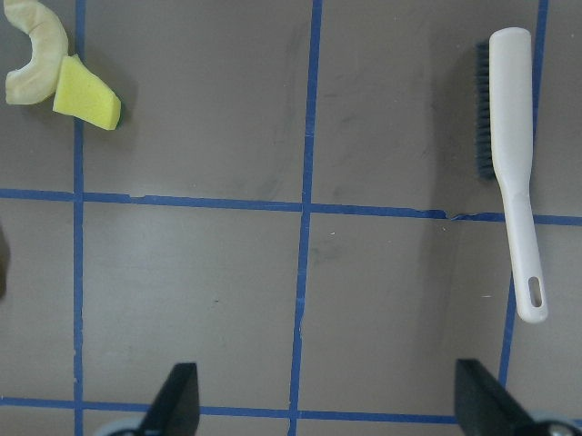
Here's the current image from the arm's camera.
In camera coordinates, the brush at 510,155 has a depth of 40cm.
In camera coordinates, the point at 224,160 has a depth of 45cm.
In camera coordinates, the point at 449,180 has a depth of 46cm.
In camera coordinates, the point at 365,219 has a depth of 46cm.
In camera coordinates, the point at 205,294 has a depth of 47cm.
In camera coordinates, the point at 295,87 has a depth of 44cm.
